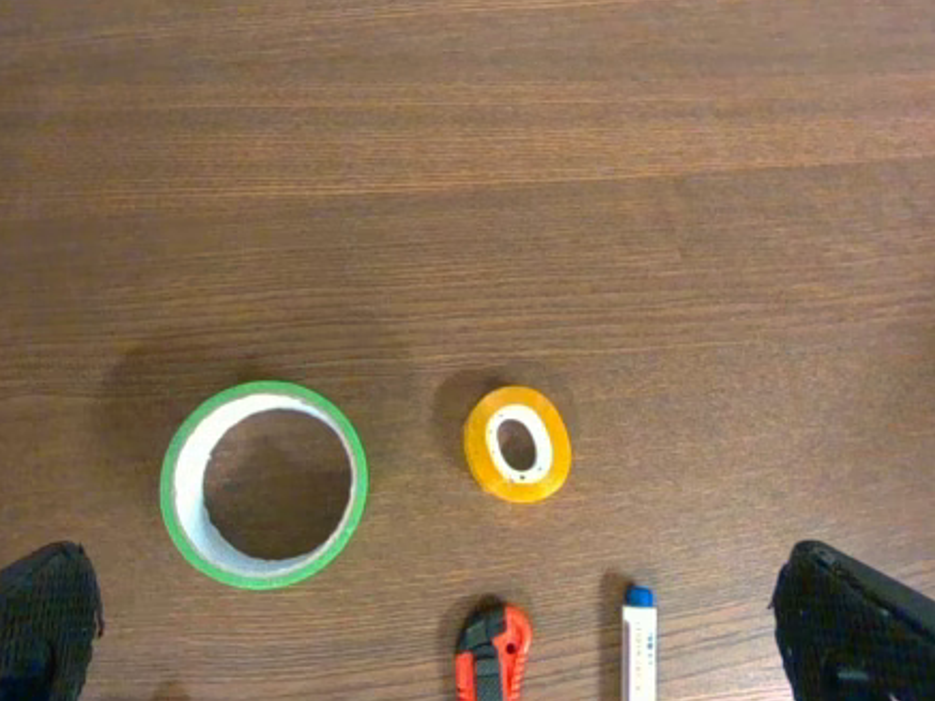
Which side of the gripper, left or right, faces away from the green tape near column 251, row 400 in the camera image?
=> Right.
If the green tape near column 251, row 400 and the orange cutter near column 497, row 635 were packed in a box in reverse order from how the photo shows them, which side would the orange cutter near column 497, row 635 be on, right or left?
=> Left.
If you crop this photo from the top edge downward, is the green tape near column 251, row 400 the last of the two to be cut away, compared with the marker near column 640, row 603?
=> No.
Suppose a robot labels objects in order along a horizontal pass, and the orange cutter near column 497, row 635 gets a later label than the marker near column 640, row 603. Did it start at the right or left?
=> Right.
